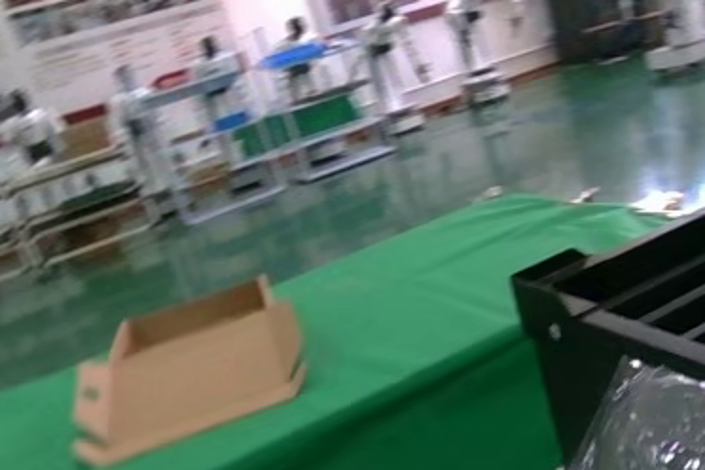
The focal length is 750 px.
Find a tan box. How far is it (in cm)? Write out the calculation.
Location: (194, 366)
Edge pixels: (74, 409), (298, 327)
Apparent size = √((298 - 74)² + (409 - 327)²) = 239 px
True size ≈ 29.8 cm
Depth = focal length · true size / apparent size = 750 · 29.8 / 239 = 93.5 cm
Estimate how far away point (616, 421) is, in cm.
38.3
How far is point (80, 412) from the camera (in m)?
0.92
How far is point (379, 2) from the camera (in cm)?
820.3
